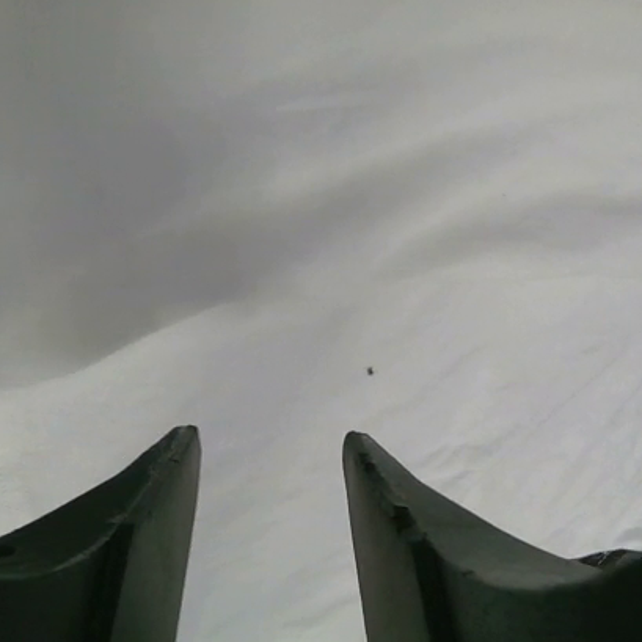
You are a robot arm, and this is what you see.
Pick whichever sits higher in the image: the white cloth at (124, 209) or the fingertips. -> the white cloth at (124, 209)
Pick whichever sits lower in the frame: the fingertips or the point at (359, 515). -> the point at (359, 515)
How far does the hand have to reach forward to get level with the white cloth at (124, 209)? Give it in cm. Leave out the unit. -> 4.2
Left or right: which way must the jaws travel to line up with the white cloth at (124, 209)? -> left
